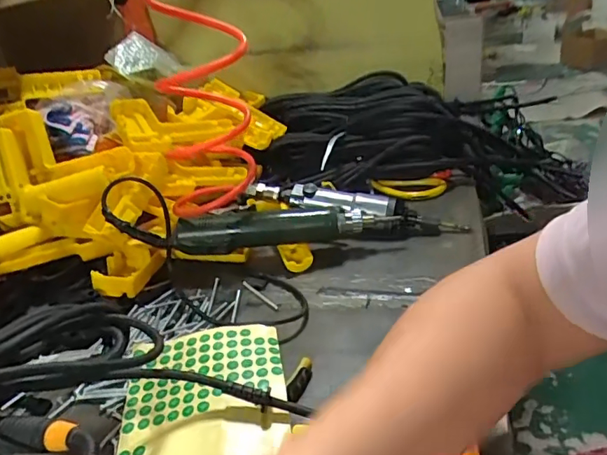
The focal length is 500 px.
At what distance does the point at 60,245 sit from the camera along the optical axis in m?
0.60

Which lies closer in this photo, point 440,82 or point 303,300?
point 303,300

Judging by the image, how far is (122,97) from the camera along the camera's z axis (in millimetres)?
715

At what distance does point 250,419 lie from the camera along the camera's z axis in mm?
375

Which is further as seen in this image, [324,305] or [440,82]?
[440,82]

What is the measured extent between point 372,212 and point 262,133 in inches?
9.66

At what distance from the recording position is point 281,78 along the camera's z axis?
85.3 centimetres

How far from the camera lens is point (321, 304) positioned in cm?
50.5

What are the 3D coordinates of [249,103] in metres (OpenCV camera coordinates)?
(-0.090, -0.208, 0.841)

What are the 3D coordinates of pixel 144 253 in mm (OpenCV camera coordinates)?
(-178, 29, 568)

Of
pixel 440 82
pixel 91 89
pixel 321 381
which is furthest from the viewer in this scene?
pixel 440 82

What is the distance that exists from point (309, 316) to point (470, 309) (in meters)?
0.24

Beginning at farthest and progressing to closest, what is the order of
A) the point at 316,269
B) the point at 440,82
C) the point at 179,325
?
the point at 440,82
the point at 316,269
the point at 179,325

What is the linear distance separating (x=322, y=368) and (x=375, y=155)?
1.148 ft

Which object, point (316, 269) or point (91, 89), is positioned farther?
point (91, 89)

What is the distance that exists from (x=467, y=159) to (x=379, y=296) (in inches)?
11.85

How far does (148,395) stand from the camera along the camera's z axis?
0.41 metres

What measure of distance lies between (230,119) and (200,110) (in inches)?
3.35

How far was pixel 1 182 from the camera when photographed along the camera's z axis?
1.988 ft

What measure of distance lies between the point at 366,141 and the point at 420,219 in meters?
0.17

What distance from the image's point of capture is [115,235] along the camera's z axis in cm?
55.8

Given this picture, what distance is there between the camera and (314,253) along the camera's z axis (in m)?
0.57

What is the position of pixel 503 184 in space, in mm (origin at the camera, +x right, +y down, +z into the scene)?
(633, -136, 1566)
